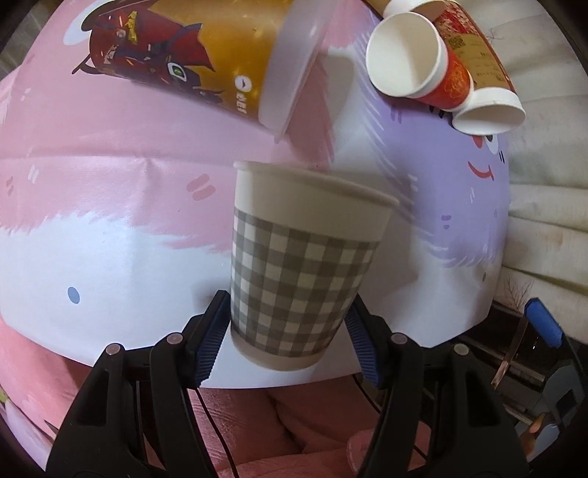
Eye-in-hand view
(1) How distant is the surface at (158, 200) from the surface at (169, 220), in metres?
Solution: 0.021 meters.
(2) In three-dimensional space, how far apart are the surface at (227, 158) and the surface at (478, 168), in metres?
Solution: 0.436 meters.
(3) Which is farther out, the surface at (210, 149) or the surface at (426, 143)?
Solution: The surface at (426, 143).
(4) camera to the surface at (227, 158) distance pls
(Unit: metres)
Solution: 0.194 meters.
